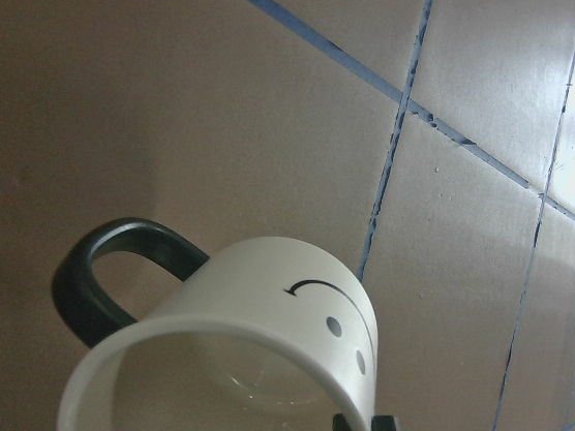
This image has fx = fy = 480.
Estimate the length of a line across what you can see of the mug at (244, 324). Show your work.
Real size ~ 10.8 cm
Edges: (67, 324), (375, 324)
Size in pixels = 375 - 67 = 308 px
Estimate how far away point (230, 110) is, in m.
0.283
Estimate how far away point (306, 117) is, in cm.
33.0
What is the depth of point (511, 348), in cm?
67.4
